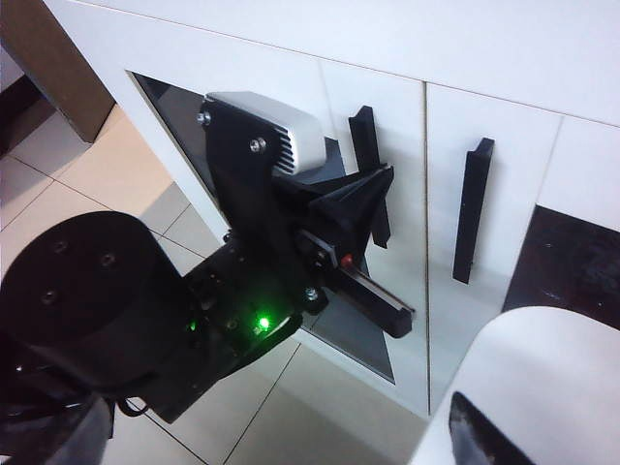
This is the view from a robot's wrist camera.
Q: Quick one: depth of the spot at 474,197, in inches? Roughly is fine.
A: 10 inches
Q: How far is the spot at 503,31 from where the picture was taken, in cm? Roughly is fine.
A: 19 centimetres
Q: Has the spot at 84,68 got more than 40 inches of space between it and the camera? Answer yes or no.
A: Yes
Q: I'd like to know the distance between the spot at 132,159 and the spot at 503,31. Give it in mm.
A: 1643 millimetres
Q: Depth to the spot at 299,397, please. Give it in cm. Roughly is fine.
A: 104 centimetres
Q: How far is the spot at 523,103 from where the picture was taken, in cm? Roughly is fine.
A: 21 centimetres
